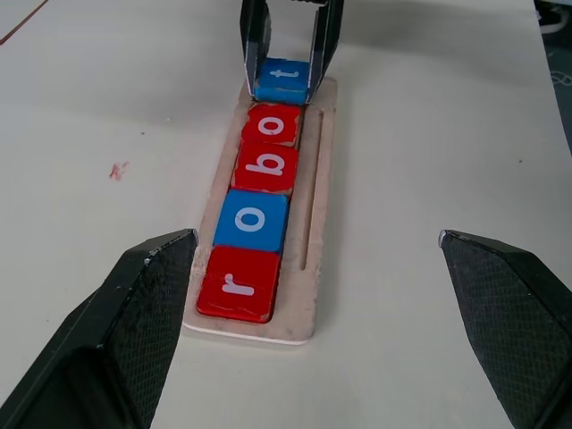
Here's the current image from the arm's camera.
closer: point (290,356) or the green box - green box not visible
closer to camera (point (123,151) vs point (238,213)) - point (238,213)
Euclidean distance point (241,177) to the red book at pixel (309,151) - not in this picture
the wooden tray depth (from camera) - 18.4 cm
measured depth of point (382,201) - 17.9 cm
